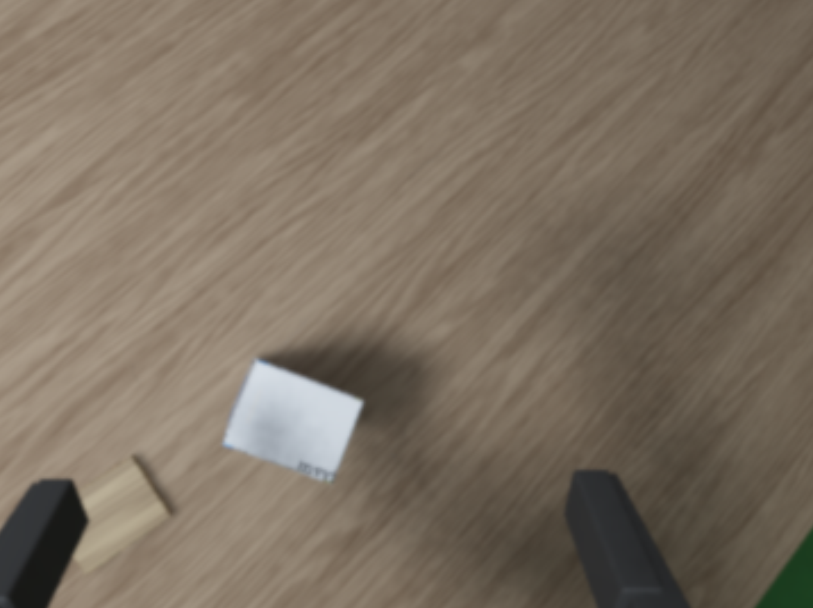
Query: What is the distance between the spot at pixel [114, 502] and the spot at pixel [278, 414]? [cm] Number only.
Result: 15.8
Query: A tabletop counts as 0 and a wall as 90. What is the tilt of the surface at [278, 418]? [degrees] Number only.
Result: 0
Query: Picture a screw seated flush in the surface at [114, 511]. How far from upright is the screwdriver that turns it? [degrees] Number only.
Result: 0
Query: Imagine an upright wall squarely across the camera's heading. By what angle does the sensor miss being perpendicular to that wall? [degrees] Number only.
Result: 16
